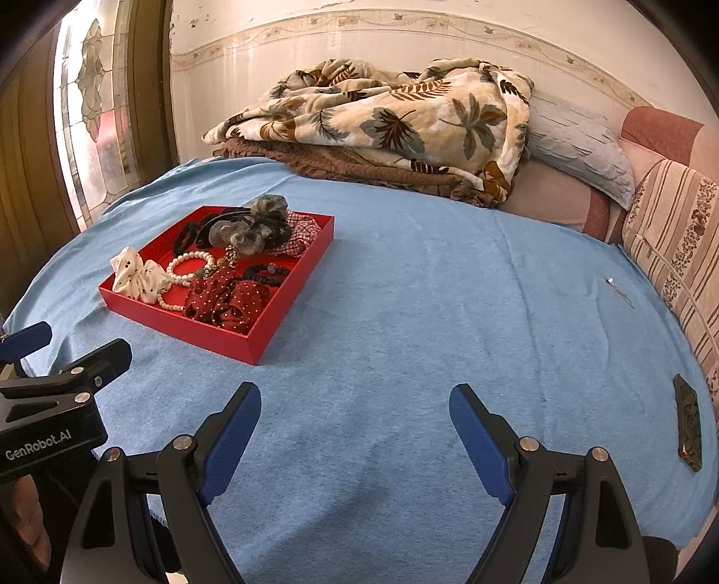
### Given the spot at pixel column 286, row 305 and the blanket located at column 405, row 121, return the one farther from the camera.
the blanket located at column 405, row 121

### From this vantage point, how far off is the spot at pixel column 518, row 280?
34.2cm

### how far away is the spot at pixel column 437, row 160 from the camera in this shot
53.1cm

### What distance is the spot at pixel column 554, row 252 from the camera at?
42.1cm

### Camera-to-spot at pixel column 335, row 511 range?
13.8cm

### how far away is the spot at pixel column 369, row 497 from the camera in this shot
14.6cm

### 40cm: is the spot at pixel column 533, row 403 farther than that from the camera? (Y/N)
N

